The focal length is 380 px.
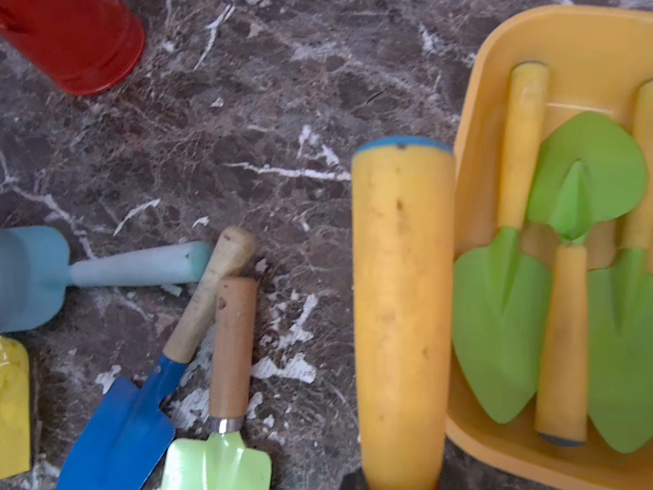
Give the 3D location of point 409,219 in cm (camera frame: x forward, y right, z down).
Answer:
(7.6, 1.7, -0.5)

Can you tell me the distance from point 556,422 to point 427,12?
0.31m

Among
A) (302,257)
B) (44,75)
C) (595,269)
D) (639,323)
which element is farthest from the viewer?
(44,75)

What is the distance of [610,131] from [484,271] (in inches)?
4.59

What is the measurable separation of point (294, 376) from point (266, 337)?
3.2cm

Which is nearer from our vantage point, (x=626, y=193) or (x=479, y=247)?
(x=626, y=193)

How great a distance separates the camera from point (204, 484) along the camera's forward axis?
0.775 ft

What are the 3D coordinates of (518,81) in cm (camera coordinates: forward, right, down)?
(23.6, 12.5, -9.8)

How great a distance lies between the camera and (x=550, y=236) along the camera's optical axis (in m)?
0.23

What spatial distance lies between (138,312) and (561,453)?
0.29m

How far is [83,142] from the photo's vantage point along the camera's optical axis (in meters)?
0.37

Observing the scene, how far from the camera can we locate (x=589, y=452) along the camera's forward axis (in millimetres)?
170

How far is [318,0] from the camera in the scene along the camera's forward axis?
36.2 cm

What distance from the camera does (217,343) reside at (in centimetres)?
23.9

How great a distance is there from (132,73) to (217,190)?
0.489 feet

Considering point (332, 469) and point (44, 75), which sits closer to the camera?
point (332, 469)

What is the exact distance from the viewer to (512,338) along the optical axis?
21.0 centimetres

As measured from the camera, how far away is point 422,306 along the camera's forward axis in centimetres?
7.7

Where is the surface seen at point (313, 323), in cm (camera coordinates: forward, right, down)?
(25.9, -0.7, 5.1)

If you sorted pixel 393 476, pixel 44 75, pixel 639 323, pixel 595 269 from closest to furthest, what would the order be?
pixel 393 476, pixel 639 323, pixel 595 269, pixel 44 75

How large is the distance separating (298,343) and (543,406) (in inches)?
6.10

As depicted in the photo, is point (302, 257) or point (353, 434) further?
point (302, 257)

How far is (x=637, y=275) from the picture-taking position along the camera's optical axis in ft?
0.66
